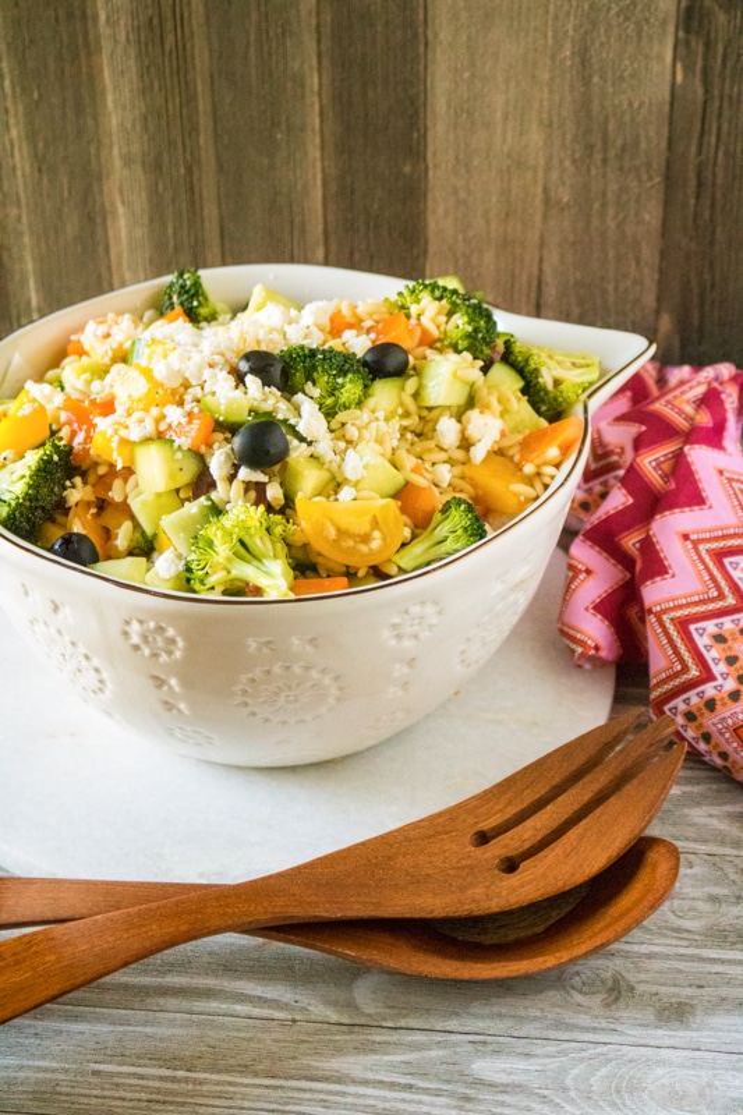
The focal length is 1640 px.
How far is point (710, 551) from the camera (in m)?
0.684
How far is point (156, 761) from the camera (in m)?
0.656
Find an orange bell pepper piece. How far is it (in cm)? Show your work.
Position in the image: (551, 439)
Endpoints: (519, 457), (581, 425)
Span in pixels = sqrt((581 - 519)^2 + (457 - 425)^2) = 70 px
Real span ≈ 2.8 cm
Distance = focal length * real span / span in pixels = 1640 * 2.8 / 70 = 65.6 cm
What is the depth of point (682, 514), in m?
0.700
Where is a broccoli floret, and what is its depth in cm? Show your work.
Position in the image: (240, 554)
Endpoints: (186, 563), (285, 545)
Span in pixels = sqrt((285 - 186)^2 + (563 - 545)^2) = 101 px
Real span ≈ 3.6 cm
Distance = focal length * real span / span in pixels = 1640 * 3.6 / 101 = 58.5 cm
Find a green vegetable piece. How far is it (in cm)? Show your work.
Position in the image: (459, 317)
Endpoints: (407, 286), (494, 343)
Span in pixels = sqrt((494 - 407)^2 + (343 - 286)^2) = 104 px
Real span ≈ 4.3 cm
Distance = focal length * real span / span in pixels = 1640 * 4.3 / 104 = 67.8 cm
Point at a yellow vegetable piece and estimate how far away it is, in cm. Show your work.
Position in the image: (351, 528)
Endpoints: (299, 520), (402, 537)
Span in pixels = sqrt((402 - 299)^2 + (537 - 520)^2) = 104 px
Real span ≈ 3.8 cm
Distance = focal length * real span / span in pixels = 1640 * 3.8 / 104 = 59.9 cm
